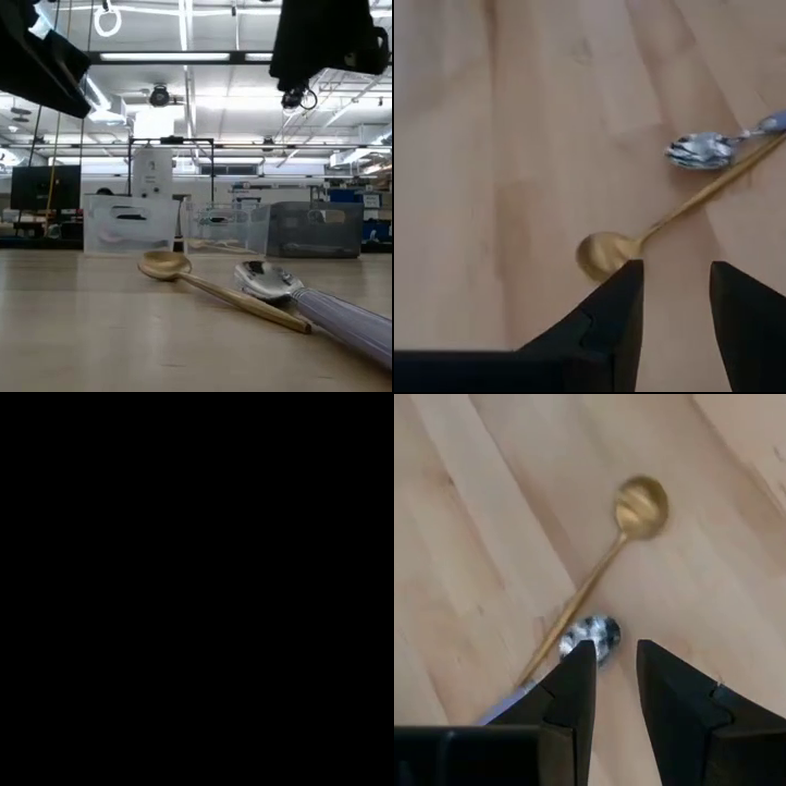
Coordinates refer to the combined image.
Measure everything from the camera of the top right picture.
- Would you say the end effector should go up or down, in its camera view, to point directly at the silver spoon near 764,124?
- Go up to aim at the silver spoon near 764,124.
- the gold spoon near 663,221 less than 20 cm from the end effector fingertips
(yes/no)
- Yes.
- Must the jaws be moved left so they line up with the silver spoon near 764,124? (yes/no)
- No.
- How much more must the gripper move forward for its fingers to be level with the silver spoon near 764,124 in centimeters?
- Approx. 18.5 cm.
